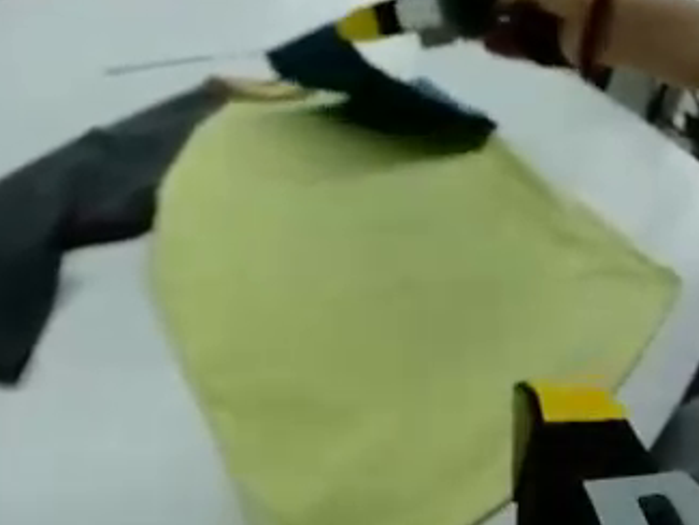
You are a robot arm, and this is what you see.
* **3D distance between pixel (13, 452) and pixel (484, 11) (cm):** 35.7
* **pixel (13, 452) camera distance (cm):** 15.6
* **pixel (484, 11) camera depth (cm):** 24.9
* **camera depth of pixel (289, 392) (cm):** 21.7
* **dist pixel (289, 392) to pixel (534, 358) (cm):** 14.6
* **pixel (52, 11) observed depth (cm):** 62.0
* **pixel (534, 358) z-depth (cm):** 25.7
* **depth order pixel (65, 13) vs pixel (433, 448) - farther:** pixel (65, 13)
